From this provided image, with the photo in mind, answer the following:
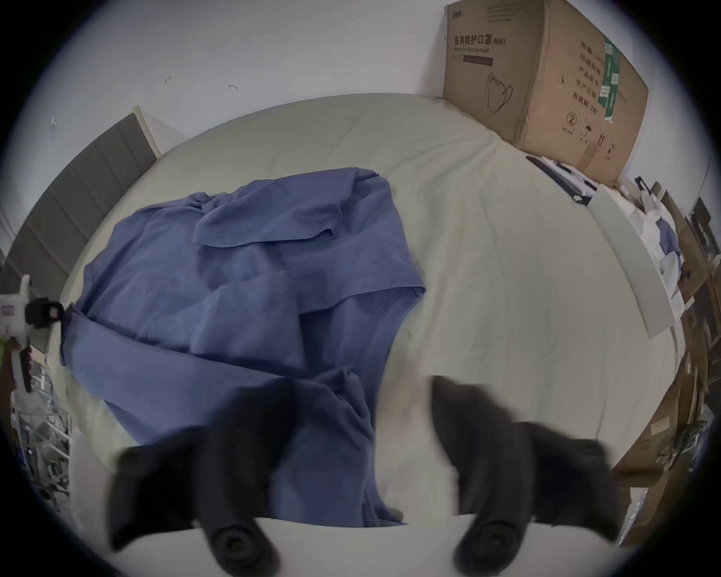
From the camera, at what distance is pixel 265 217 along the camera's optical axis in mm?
183

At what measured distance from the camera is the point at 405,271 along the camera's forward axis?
6.14 inches

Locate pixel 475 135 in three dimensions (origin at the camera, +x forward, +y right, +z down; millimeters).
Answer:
(352, 259, -344)

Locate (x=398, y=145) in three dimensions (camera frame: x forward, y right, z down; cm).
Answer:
(29.6, 6.3, -23.5)

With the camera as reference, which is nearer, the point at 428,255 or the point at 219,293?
the point at 219,293

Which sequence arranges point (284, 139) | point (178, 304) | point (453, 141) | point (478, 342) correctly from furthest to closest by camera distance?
point (284, 139) → point (453, 141) → point (178, 304) → point (478, 342)

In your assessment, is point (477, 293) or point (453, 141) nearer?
point (477, 293)

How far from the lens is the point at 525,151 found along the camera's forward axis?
348mm

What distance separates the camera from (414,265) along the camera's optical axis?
0.17 m

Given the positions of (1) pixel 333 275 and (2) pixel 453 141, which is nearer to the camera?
(1) pixel 333 275

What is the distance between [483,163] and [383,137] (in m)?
0.18

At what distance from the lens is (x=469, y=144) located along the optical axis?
0.31 metres

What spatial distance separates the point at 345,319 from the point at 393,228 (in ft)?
0.30

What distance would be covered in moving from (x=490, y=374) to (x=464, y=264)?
0.09 m

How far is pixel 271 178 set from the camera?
0.852 ft

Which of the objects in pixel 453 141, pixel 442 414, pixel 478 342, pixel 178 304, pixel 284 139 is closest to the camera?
pixel 442 414

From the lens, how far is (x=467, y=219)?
0.656ft

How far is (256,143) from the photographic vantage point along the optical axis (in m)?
0.36

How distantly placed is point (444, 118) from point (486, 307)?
1.771ft

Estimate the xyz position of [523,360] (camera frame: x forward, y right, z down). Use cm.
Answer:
(12.7, 12.5, 5.5)

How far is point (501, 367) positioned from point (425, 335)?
0.06m

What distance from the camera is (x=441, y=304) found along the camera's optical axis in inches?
6.02

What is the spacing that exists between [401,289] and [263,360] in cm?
11.0
